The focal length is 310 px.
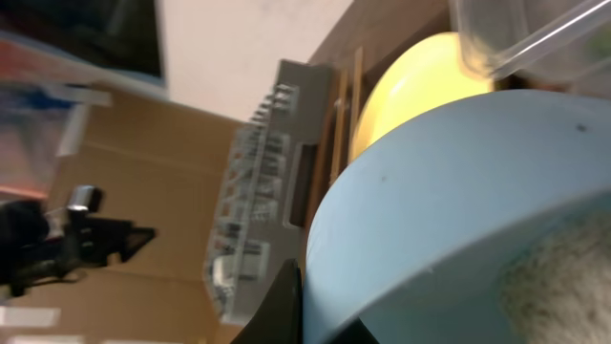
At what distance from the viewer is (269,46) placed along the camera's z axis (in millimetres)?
737

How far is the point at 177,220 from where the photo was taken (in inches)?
41.49

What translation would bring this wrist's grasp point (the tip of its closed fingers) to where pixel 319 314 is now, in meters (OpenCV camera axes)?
(0.004, -0.006, -0.032)

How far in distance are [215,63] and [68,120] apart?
1.816 feet

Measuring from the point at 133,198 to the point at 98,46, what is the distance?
1.570 feet

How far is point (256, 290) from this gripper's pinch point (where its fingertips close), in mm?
431

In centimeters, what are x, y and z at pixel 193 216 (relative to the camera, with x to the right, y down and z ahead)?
(-37.9, 15.9, 107.5)

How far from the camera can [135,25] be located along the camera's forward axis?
2.674ft

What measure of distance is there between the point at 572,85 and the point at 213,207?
105.7 cm

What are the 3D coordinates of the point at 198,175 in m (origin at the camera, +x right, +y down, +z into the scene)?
(-0.373, 0.017, 1.107)

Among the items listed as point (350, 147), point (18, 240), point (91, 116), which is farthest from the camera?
point (91, 116)

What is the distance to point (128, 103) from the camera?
3.504 ft

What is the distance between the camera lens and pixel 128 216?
1.002 meters

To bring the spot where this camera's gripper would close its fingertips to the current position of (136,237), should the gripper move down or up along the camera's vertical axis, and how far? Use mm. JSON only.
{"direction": "down", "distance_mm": 77}

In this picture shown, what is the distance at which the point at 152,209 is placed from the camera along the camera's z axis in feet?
3.384

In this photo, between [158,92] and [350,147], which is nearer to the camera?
[350,147]

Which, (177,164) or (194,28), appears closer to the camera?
(194,28)

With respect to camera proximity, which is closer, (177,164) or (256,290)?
(256,290)

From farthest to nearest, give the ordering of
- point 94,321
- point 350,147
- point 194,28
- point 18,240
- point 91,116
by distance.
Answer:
point 91,116, point 94,321, point 194,28, point 18,240, point 350,147

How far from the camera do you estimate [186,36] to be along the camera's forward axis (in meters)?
0.763

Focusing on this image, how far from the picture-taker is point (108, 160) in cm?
101.3

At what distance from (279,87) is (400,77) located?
274 millimetres

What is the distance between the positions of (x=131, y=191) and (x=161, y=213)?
0.121m

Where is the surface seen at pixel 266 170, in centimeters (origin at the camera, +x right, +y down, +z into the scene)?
(-6.1, 0.0, 52.8)

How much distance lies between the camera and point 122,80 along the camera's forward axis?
1.072m

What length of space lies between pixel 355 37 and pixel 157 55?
2.212ft

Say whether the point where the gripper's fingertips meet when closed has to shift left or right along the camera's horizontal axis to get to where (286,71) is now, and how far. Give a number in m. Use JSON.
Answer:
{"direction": "left", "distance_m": 0.028}
